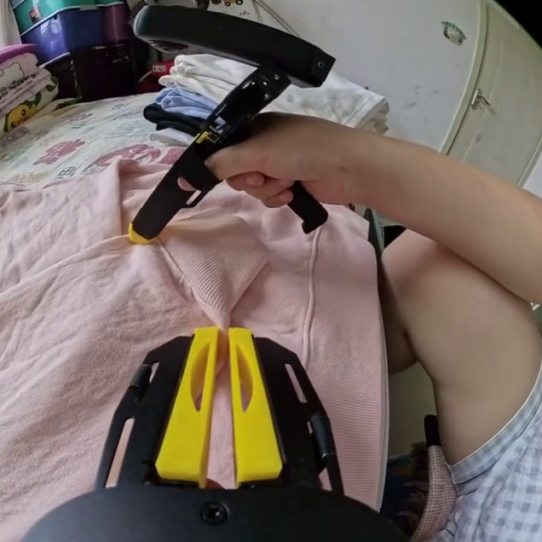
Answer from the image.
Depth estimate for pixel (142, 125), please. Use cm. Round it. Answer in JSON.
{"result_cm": 70}

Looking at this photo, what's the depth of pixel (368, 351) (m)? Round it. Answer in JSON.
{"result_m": 0.26}

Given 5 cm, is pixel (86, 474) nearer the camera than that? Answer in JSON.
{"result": false}

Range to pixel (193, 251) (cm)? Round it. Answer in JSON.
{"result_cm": 26}

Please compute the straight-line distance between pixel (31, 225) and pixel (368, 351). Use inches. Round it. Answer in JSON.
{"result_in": 23}

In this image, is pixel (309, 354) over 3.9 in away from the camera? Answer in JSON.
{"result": true}

